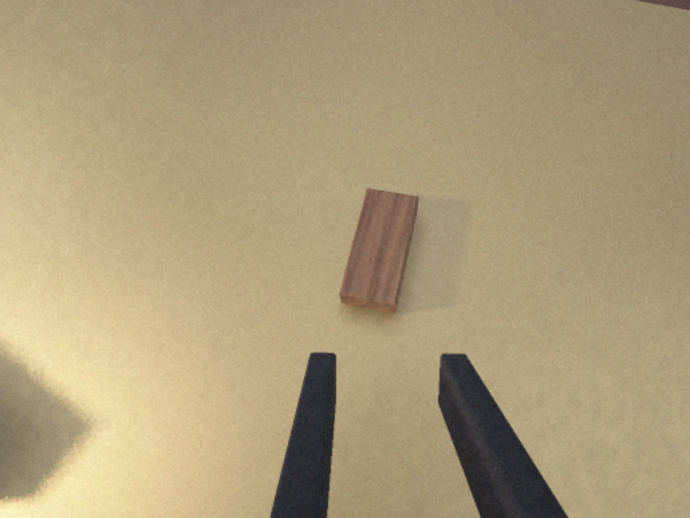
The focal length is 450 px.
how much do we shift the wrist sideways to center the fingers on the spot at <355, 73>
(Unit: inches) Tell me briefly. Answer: 0.3 in left to line up with the spot at <355, 73>.
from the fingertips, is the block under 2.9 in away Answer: nope
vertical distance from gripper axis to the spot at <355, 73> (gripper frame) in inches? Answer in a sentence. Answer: Offset is 5.0 in up.
